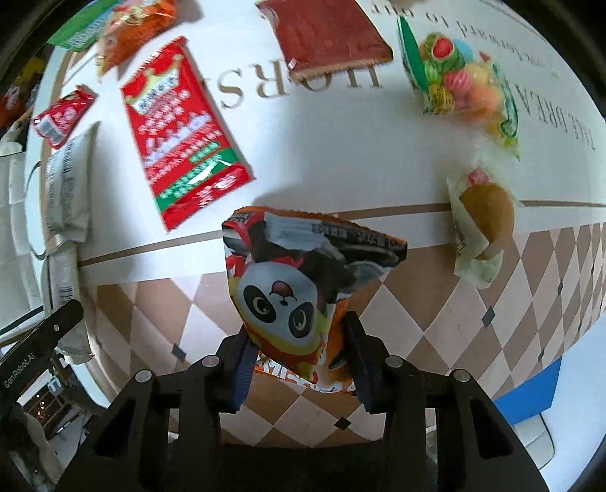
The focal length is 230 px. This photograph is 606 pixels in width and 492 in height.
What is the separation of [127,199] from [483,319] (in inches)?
10.82

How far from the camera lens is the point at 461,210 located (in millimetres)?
112

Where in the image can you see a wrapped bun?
(481, 235)

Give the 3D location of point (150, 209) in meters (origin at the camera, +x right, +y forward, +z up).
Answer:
(-0.100, 0.130, 0.032)

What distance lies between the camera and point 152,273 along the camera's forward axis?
14.1 cm

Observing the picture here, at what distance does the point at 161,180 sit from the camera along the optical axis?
124 mm

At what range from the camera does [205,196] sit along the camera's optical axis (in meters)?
0.13

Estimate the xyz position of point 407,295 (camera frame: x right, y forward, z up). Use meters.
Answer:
(0.065, 0.132, -0.023)

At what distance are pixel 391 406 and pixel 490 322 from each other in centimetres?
14.2

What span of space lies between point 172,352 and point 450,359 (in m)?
0.22

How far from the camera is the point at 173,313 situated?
14.7 centimetres

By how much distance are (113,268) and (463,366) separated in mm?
293

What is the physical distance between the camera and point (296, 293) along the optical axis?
71mm

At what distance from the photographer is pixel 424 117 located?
10.5 centimetres

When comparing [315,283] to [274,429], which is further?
[274,429]

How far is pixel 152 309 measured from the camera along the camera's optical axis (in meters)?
0.15

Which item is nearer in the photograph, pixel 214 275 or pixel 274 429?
pixel 214 275

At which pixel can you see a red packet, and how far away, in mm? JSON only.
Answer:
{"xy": [181, 132], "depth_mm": 117}
